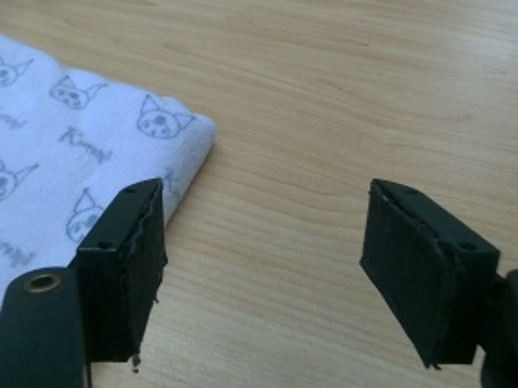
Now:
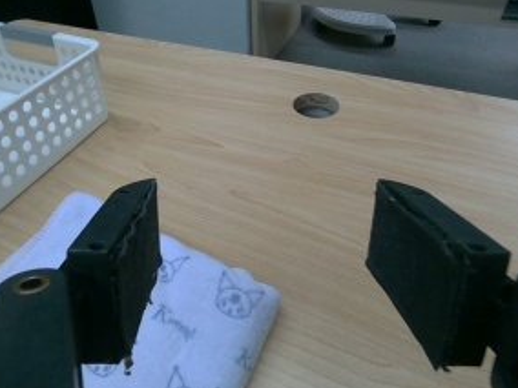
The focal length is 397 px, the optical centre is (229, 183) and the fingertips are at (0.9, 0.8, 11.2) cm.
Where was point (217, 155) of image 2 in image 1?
[151, 13]
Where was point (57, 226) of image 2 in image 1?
out of view
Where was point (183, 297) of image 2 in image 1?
[97, 121]
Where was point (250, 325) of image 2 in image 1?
[178, 146]
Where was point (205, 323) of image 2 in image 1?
[123, 144]
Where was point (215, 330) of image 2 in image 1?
[135, 151]
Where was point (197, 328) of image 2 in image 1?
[114, 151]
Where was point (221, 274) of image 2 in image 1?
[144, 97]
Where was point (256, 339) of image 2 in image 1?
[184, 163]
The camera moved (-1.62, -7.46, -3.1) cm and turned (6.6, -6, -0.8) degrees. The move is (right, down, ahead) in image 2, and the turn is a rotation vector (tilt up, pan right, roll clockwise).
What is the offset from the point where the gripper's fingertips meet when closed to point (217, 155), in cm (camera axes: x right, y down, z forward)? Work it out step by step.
In image 1: (151, 13)
Lens distortion: small
With the camera's turn undone = (151, 13) rotated by (-6.6, 6, 0.8) degrees = (198, 66)
Shift in y = 66 - 155 = -89 px
Pixels from centre = 66 - 183 = -117 px
Depth = (focal length · move down - pixels from centre · move ahead) / shift = (397 · (-7.46) - (-117) · (-3.1)) / (-89) = (-2961.62 - 362.7) / (-89) = -3324.32 / (-89) = 37.4 cm
Right of the camera = (x - centre x) · depth / focal length = (217 - 229) · 37.4 / 397 = -1.1 cm
Down from the camera = (y - centre y) · depth / focal length = (155 - 183) · 37.4 / 397 = -2.6 cm
Offset = (right, down, depth) - fingertips = (-1.1, -2.6, 37.4) - (0.9, 0.8, 11.2) = (-2.0, -3.4, 26.2) cm
Between the fingers? no
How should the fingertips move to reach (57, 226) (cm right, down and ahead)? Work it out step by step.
In image 1: out of view, so can't triangulate
Depth by eye ≈ 26.9 cm
Right of the camera ≈ -11.8 cm
Down from the camera ≈ 3.0 cm
Offset = (right, down, depth) - fingertips = (-11.8, 3.0, 26.9) - (0.9, 0.8, 11.2) = (-12.7, 2.2, 15.7) cm
Between the fingers? no
